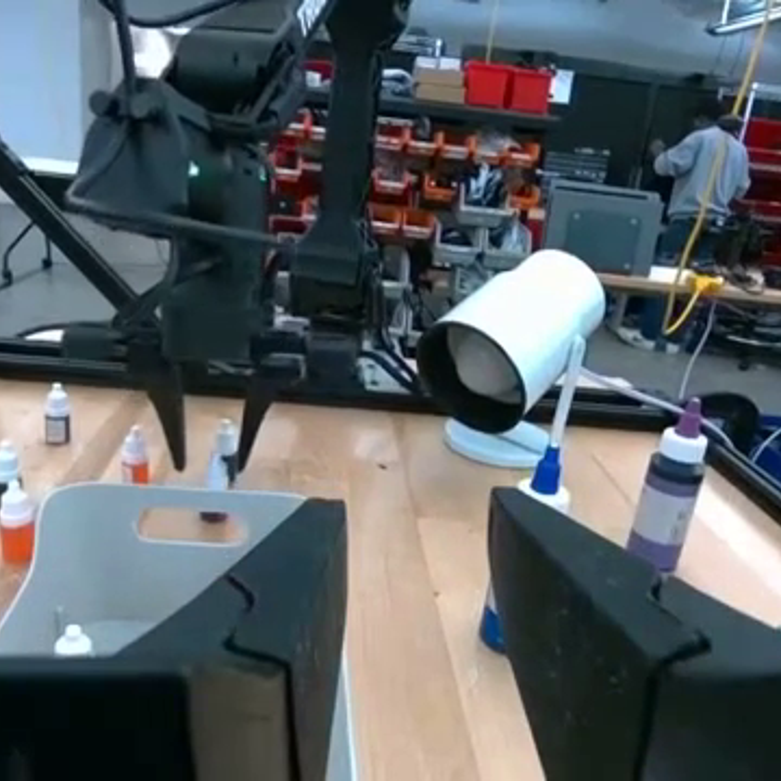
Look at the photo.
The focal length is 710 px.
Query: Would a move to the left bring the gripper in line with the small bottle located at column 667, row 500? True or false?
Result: false
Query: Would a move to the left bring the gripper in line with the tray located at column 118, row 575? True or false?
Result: true
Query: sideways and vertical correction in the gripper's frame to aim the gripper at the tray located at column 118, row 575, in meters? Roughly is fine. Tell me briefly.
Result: Go 0.13 meters left and 0.16 meters down.
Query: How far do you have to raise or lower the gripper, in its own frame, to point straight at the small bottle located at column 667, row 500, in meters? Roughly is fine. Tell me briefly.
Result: Move the gripper 0.17 meters down.
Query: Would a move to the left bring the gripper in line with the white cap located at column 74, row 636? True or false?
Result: true
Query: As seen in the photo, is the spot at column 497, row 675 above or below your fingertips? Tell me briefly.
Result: In the photo, the spot at column 497, row 675 is below the fingertips.
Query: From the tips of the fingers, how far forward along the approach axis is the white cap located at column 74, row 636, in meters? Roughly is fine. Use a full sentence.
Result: Along where the gripper points, the separation between its tips and the white cap located at column 74, row 636 is 0.16 meters.
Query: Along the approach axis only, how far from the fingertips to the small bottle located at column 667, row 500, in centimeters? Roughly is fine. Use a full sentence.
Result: Along the tool axis, the small bottle located at column 667, row 500 sits beyond the tool tip by 31 centimeters.
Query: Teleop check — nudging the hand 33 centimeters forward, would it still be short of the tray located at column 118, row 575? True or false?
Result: false
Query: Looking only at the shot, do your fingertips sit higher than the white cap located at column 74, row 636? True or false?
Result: True.
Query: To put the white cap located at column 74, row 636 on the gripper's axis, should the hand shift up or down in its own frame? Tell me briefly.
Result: You'd move down.
